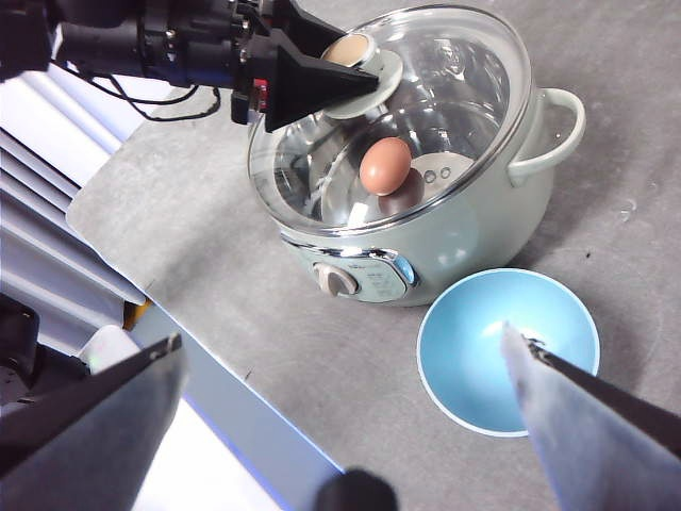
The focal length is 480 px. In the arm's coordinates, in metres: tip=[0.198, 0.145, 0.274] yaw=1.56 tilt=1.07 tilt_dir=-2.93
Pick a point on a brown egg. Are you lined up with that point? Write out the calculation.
Brown egg: at (383, 164)
Spot straight below the gripper: below the picture
Offset right in the picture ≈ -0.033 m
Offset up in the picture ≈ 0.263 m
Picture right, in the arm's axes = (cos(yaw), sin(yaw)) = (cos(1.56), sin(1.56)) = (0.011, 1.000)
Picture up, in the arm's axes = (-sin(yaw), cos(yaw)) = (-1.000, 0.011)
Move = offset right × picture right + offset up × picture up = -0.033 × (0.011, 1.000) + 0.263 × (-1.000, 0.011) = (-0.263, -0.030) m
Target = tip + move = (0.198, 0.145) + (-0.263, -0.030) = (-0.065, 0.115) m
Length of the move = √((-0.263)² + (-0.030)²) = 0.265 m
Lined up (within 0.02 m)? 0.265 ≥ 0.02, so no
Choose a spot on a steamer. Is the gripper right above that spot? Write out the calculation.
Steamer: at (480, 230)
Spot straight below the gripper: below the picture
Offset right in the picture ≈ 0.036 m
Offset up in the picture ≈ 0.164 m
Picture right, in the arm's axes = (cos(yaw), sin(yaw)) = (cos(1.56), sin(1.56)) = (0.011, 1.000)
Picture up, in the arm's axes = (-sin(yaw), cos(yaw)) = (-1.000, 0.011)
Move = offset right × picture right + offset up × picture up = 0.036 × (0.011, 1.000) + 0.164 × (-1.000, 0.011) = (-0.164, 0.038) m
Target = tip + move = (0.198, 0.145) + (-0.164, 0.038) = (0.034, 0.183) m
Length of the move = √((-0.164)² + 0.038²) = 0.168 m
Lined up (within 0.02 m)? 0.168 ≥ 0.02, so no
